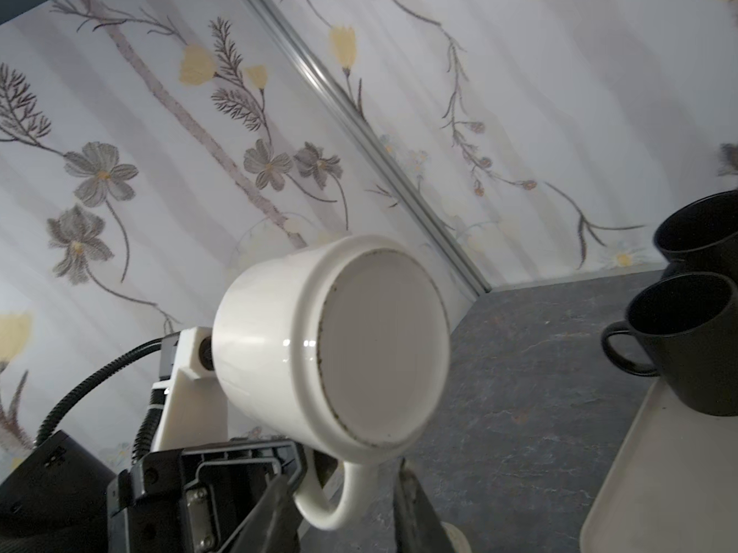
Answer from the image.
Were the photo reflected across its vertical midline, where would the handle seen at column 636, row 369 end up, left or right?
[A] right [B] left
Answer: [B]
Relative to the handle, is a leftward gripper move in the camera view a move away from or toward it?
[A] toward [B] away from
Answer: [B]
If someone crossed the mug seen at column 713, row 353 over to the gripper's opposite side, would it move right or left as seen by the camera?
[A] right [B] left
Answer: [B]
